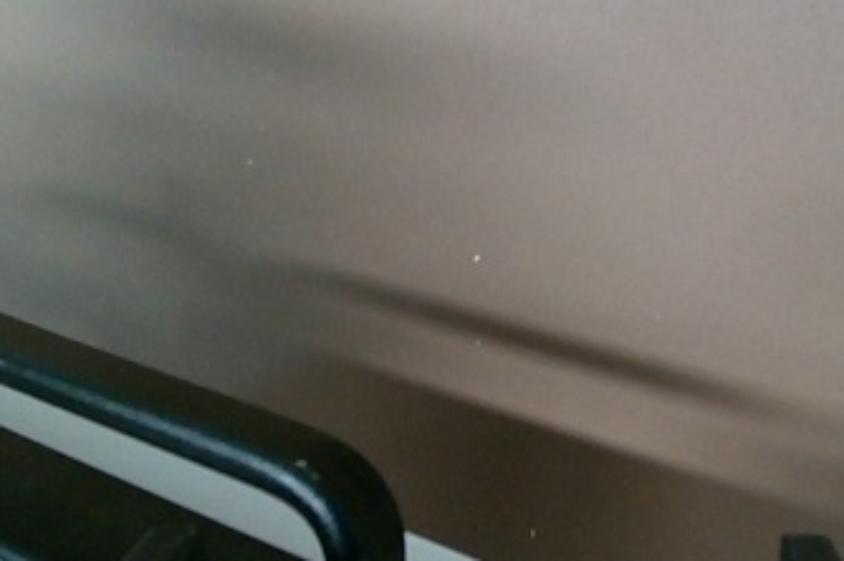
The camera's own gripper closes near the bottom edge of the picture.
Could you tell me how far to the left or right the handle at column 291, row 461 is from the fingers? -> Left: 3.2cm.
